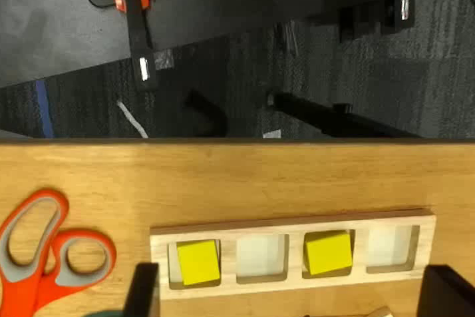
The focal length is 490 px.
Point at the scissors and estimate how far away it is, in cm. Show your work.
Location: (34, 288)
Endpoints: (9, 215), (62, 297)
Apparent span = √((62 − 9)² + (297 − 215)²) = 98 px
Actual span ≈ 7.1 cm
Depth = focal length × actual span ÷ apparent span = 490 × 7.1 ÷ 98 = 35.5 cm
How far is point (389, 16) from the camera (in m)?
0.426
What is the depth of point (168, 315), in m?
0.384
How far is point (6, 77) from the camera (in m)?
0.439
